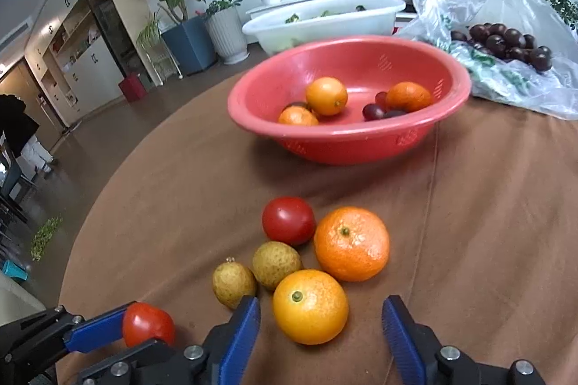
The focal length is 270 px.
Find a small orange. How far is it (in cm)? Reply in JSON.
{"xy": [310, 306], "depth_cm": 11.1}
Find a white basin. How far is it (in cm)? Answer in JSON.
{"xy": [318, 22], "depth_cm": 22.1}
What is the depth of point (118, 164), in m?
1.380
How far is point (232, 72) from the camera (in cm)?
171.7
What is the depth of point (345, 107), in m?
0.244
